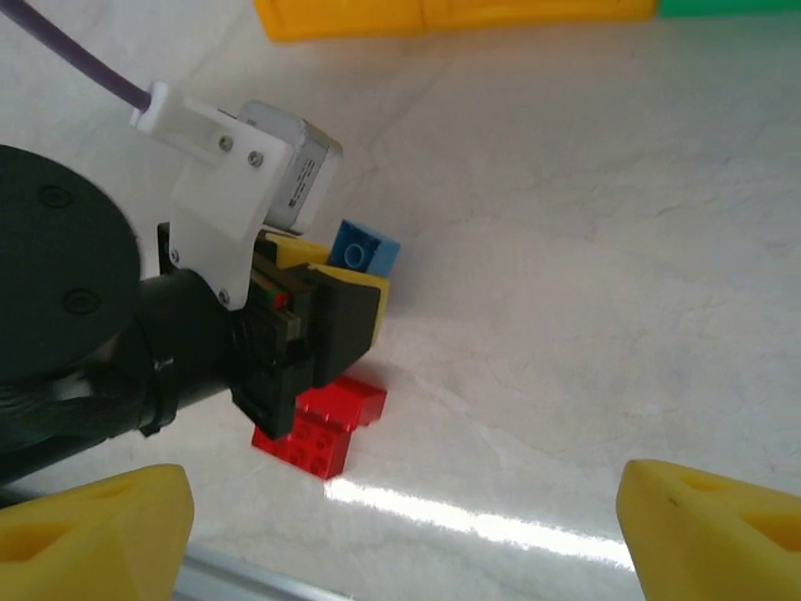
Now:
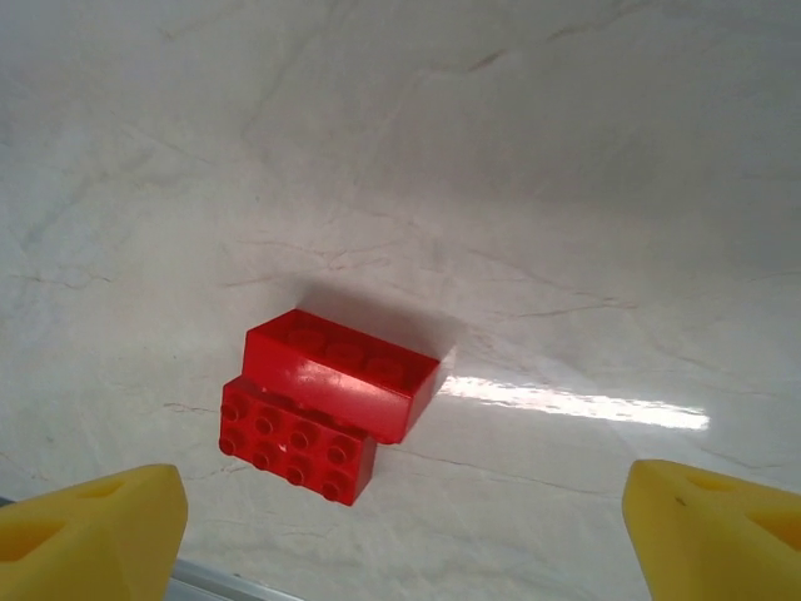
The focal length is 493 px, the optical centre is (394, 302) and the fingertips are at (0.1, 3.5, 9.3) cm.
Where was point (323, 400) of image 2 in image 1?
[318, 402]
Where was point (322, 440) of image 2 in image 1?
[313, 433]
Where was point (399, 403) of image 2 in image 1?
[358, 401]
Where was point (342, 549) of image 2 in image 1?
[318, 531]
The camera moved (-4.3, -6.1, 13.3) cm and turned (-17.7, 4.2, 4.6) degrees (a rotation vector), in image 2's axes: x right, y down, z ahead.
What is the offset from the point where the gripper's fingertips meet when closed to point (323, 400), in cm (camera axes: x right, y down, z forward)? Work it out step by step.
In image 1: (318, 402)
Lens distortion: small
With the camera's turn undone = (318, 402) rotated by (17.7, -4.2, -4.6) degrees = (284, 256)
Disparity in y = 256 - 400 = -144 px
Pixels from centre = 256 - 302 = -46 px
Depth = (focal length · move down - pixels from centre · move ahead) / disparity = (493 · (-6.1) - (-46) · 13.3) / (-144) = (-3007.3 - (-611.8)) / (-144) = -2395.5 / (-144) = 16.6 cm
Right of the camera = (x - centre x) · depth / focal length = (323 - 394) · 16.6 / 493 = -2.4 cm
Down from the camera = (y - centre y) · depth / focal length = (400 - 302) · 16.6 / 493 = 3.3 cm
Offset = (right, down, depth) - fingertips = (-2.4, 3.3, 16.6) - (0.1, 3.5, 9.3) = (-2.5, -0.2, 7.3) cm
Between the fingers? no
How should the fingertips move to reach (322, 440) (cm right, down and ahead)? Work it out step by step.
In image 1: (313, 433)
Lens distortion: small
With the camera's turn undone = (313, 433) rotated by (17.7, -4.2, -4.6) degrees = (283, 286)
Disparity in y = 286 - 440 = -154 px
Pixels from centre = 286 - 302 = -16 px
Depth = (focal length · move down - pixels from centre · move ahead) / disparity = (493 · (-6.1) - (-16) · 13.3) / (-154) = (-3007.3 - (-212.8)) / (-154) = -2794.5 / (-154) = 18.1 cm
Right of the camera = (x - centre x) · depth / focal length = (322 - 394) · 18.1 / 493 = -2.6 cm
Down from the camera = (y - centre y) · depth / focal length = (440 - 302) · 18.1 / 493 = 5.1 cm
Offset = (right, down, depth) - fingertips = (-2.6, 5.1, 18.1) - (0.1, 3.5, 9.3) = (-2.7, 1.6, 8.8) cm
Between the fingers? no
